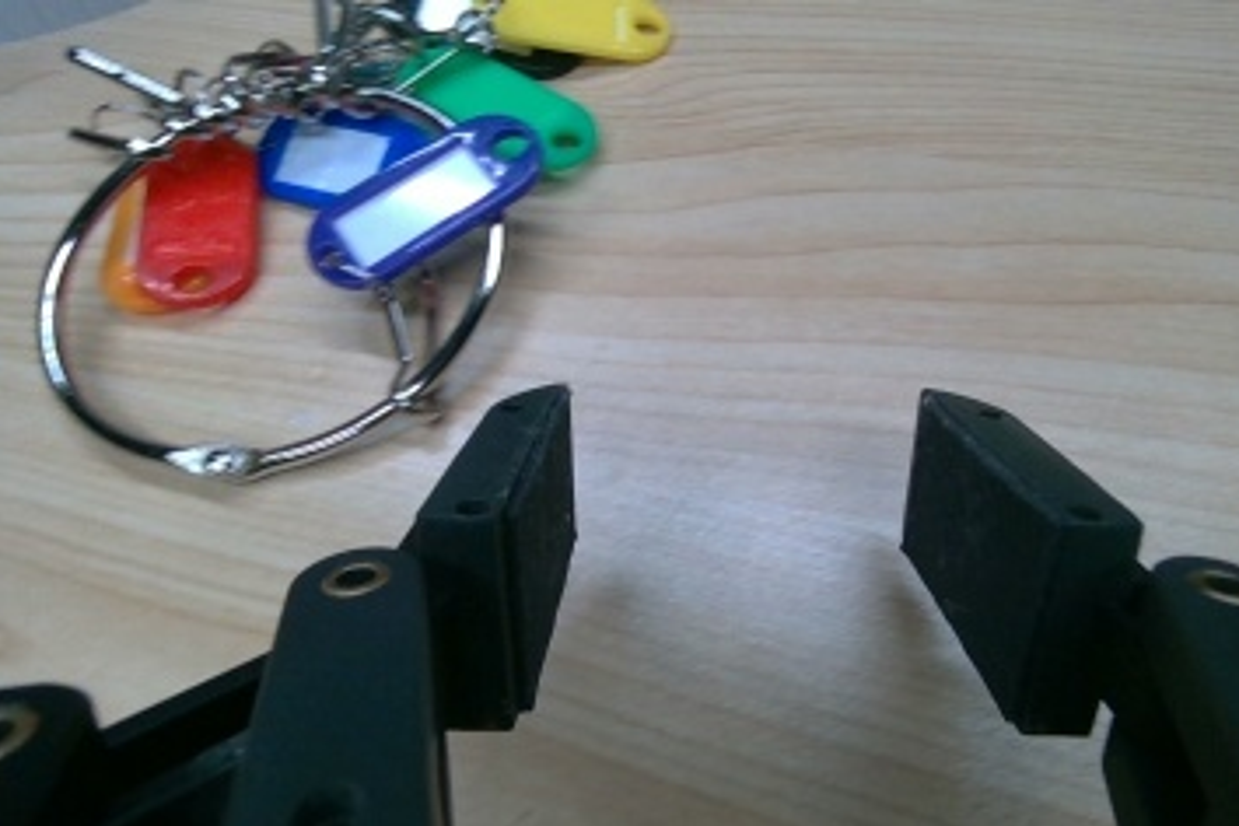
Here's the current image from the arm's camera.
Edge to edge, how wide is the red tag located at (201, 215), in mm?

roughly 22 mm

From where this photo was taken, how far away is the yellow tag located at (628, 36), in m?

Close to 0.18 m.

